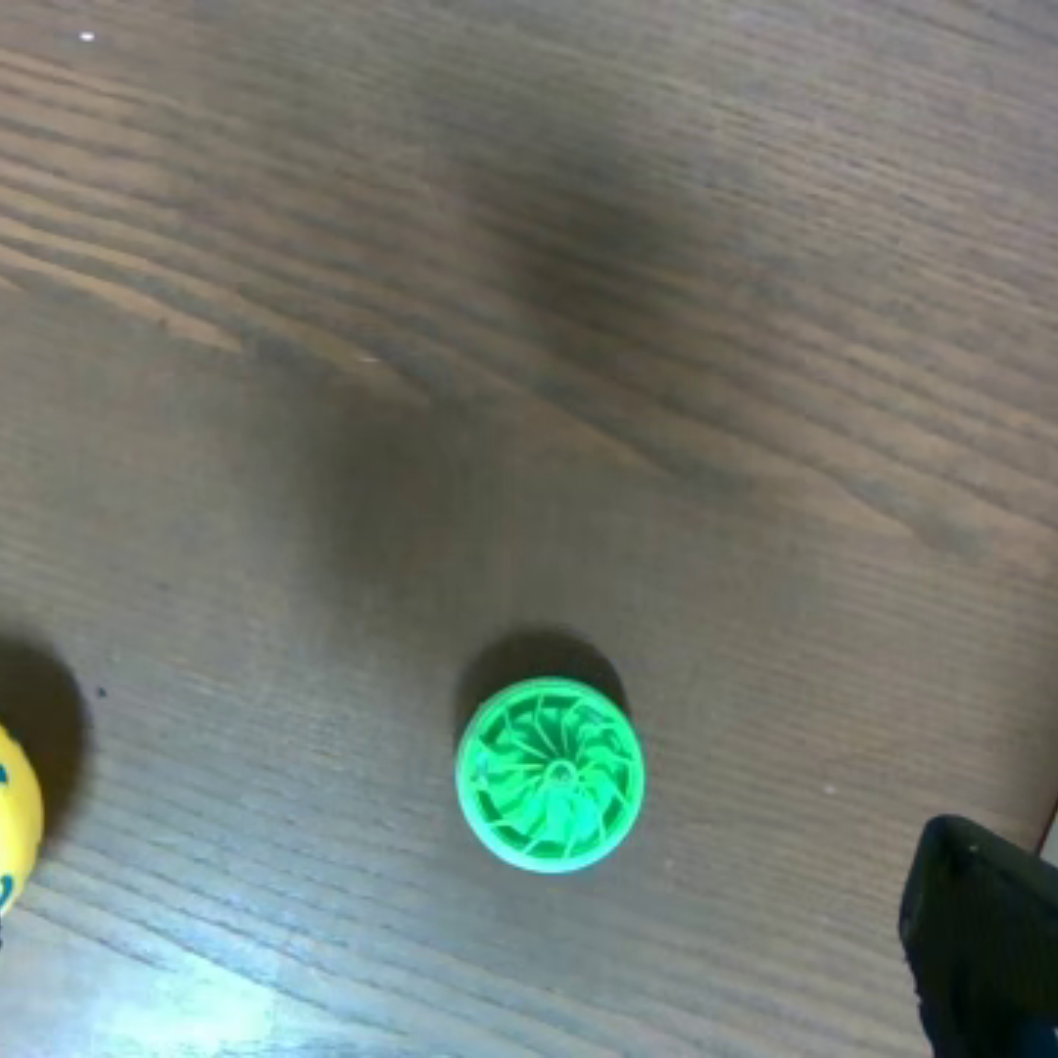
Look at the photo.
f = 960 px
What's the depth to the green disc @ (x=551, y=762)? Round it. 10 inches
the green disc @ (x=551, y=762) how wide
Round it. 2 inches
